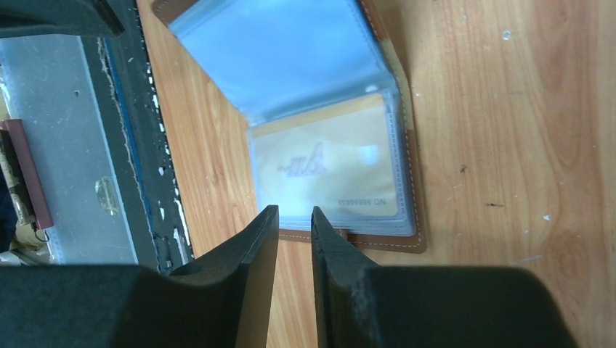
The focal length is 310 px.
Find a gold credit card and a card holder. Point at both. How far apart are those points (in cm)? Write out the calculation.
Gold credit card: pixel (322, 148), depth: about 15.5 cm
Card holder: pixel (296, 57), depth: about 14.0 cm
Gap in the image plane: about 4.2 cm
Depth gap = 15.5 - 14.0 = 1.5 cm
Straight-line distance = sqrt(gap in the image plane^2 + depth gap^2) = sqrt(4.2^2 + 1.5^2) = 4.5 cm
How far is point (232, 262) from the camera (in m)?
0.08
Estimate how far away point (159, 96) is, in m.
0.26
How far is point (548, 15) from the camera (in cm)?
10.4
